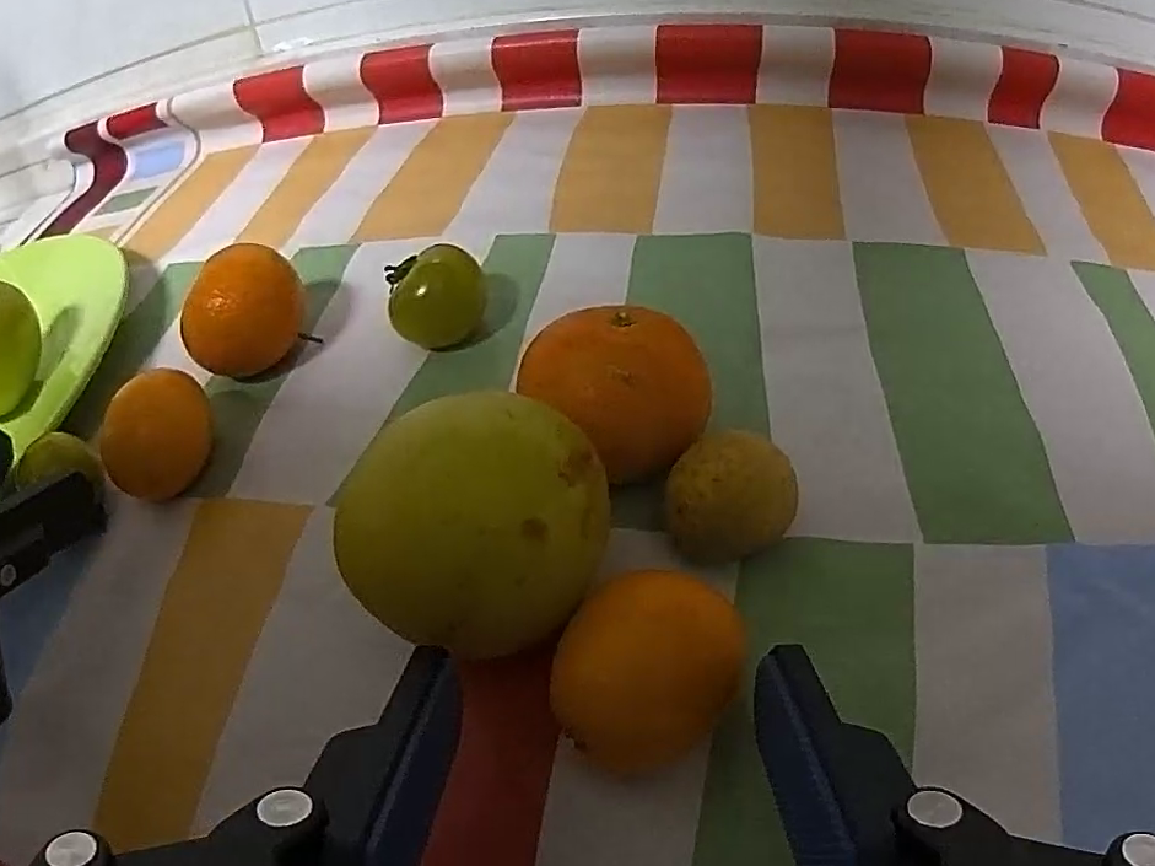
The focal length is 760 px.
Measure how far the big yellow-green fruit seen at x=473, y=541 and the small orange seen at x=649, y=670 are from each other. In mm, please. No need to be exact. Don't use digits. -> Thirty-four millimetres.
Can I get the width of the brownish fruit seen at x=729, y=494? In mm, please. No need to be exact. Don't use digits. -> Twenty-seven millimetres.
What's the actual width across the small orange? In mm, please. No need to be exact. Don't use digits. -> Twenty-nine millimetres.
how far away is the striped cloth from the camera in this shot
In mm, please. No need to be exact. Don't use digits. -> One hundred seventy-seven millimetres.
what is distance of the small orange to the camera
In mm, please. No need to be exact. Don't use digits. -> One hundred fifteen millimetres.
